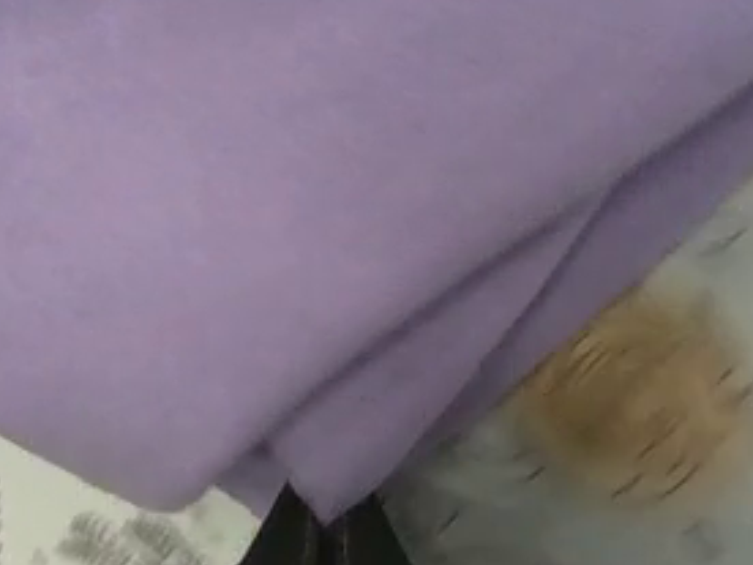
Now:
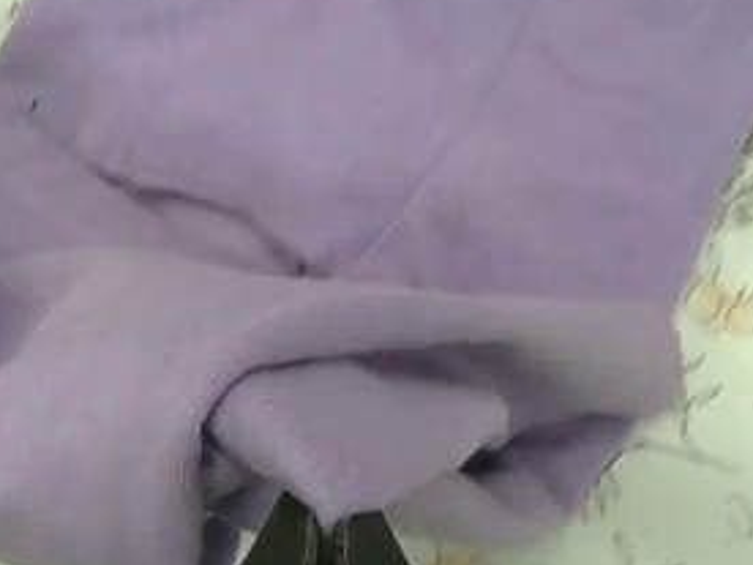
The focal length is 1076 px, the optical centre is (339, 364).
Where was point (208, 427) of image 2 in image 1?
moved
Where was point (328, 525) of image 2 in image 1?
on the gripper
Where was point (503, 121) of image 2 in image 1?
out of view
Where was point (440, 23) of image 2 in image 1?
out of view
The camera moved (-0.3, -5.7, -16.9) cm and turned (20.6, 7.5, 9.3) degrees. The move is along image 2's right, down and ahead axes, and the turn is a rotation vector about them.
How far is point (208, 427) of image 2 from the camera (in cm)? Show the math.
Same point in image 1: it moved, so can't triangulate
Depth ≈ 14.6 cm
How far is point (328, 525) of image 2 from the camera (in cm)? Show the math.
Same point in image 1: it moves with the camera, so can't triangulate
Depth ≈ 12.7 cm
